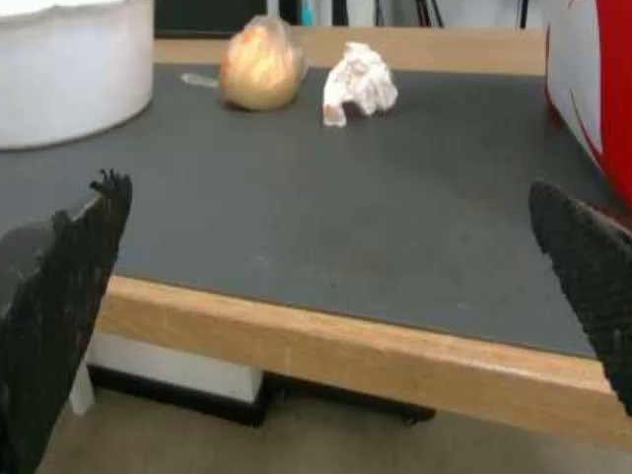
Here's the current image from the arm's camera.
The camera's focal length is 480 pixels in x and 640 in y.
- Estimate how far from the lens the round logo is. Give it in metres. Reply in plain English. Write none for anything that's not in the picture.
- none
- Find the distance between the tissue and the camera. Give it in metres. Reply in plain English. Write none for anything that's not in the picture.
- Around 0.452 m.
- How far away from the viewer does the surface at <393, 276> sit in metres? Reply in plain English.
- The camera is 0.278 m from the surface at <393, 276>.
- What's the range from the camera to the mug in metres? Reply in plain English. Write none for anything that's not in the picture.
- none
